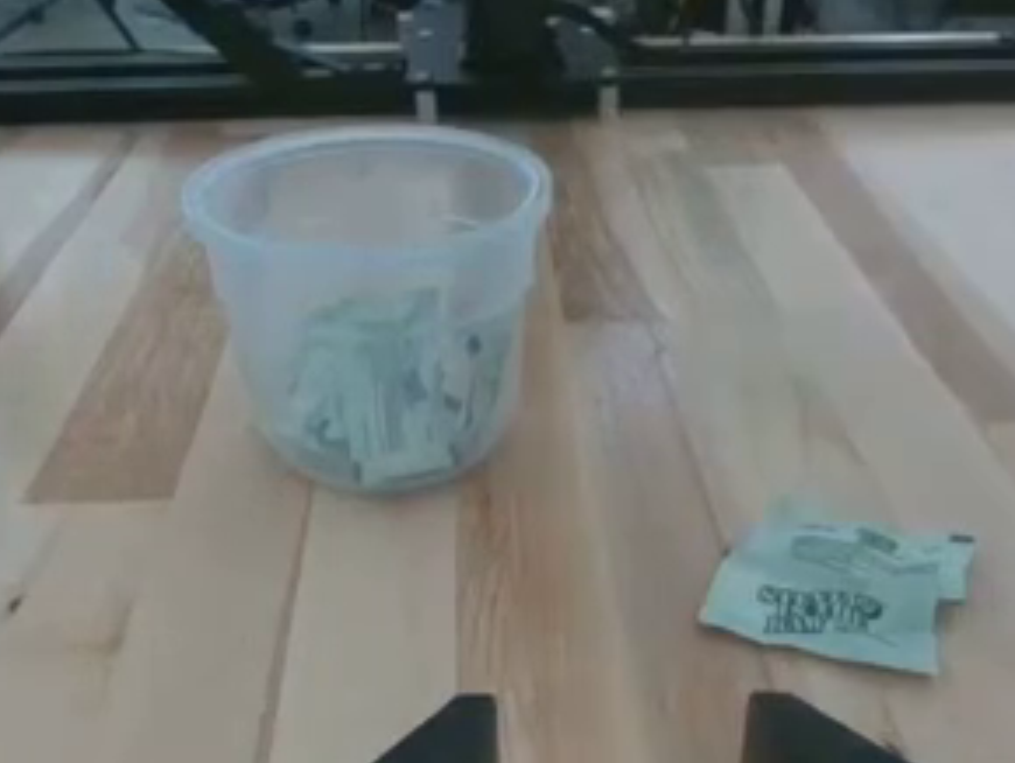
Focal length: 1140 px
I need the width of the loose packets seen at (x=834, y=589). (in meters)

0.062 meters

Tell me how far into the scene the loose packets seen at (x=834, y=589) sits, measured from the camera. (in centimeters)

31.2 centimeters

